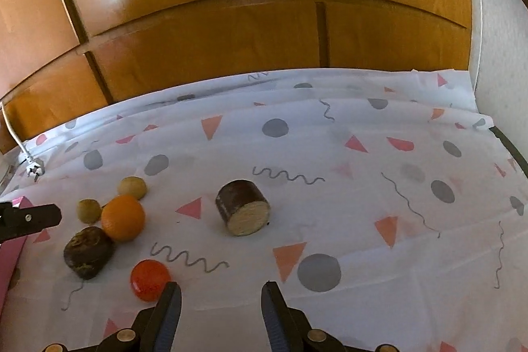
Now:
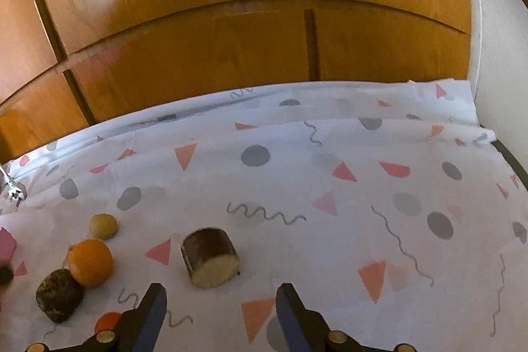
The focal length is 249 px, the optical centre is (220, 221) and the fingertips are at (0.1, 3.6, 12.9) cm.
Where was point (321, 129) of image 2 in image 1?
[334, 107]
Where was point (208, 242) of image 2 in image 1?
[242, 192]
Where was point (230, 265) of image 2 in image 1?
[262, 214]
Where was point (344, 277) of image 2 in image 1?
[362, 227]
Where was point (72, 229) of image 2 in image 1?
[100, 192]
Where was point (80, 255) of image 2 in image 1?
[112, 211]
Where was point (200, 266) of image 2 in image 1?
[238, 210]
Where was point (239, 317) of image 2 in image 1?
[271, 260]
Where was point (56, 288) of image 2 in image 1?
[87, 243]
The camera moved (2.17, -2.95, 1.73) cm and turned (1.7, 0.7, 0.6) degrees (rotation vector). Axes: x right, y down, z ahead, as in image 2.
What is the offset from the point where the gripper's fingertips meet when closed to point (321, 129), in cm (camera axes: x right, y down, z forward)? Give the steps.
Match in image 1: (334, 107)
Lens distortion: too large to triangulate
Estimated depth ≈ 22.5 cm
Right of the camera ≈ 10.3 cm
Down from the camera ≈ -9.3 cm
From the fingertips = (right, down, depth) - fingertips = (10.3, -9.3, 22.5) - (0.1, 3.6, 12.9) = (10.2, -12.9, 9.6) cm
Would the fingertips close on that exact spot? no
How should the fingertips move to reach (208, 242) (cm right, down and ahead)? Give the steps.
Match in image 1: (242, 192)
Lens distortion: small
With the camera's turn undone = (242, 192) rotated by (-1.7, -0.7, -0.6) degrees = (239, 199)
Parallax in y = 199 - 242 = -43 px
Pixels from centre = 199 - 221 = -22 px
Depth = (focal length * move down - pixels from centre * move ahead) / parallax = (249 * (-2.95) - (-22) * 1.73) / (-43) = (-734.55 - (-38.06)) / (-43) = -696.49 / (-43) = 16.2 cm
Right of the camera = (x - centre x) * depth / focal length = (208 - 220) * 16.2 / 249 = -0.8 cm
Down from the camera = (y - centre y) * depth / focal length = (242 - 221) * 16.2 / 249 = 1.4 cm
From the fingertips = (right, down, depth) - fingertips = (-0.8, 1.4, 16.2) - (0.1, 3.6, 12.9) = (-0.9, -2.2, 3.3) cm
Would the fingertips close on that exact spot? no
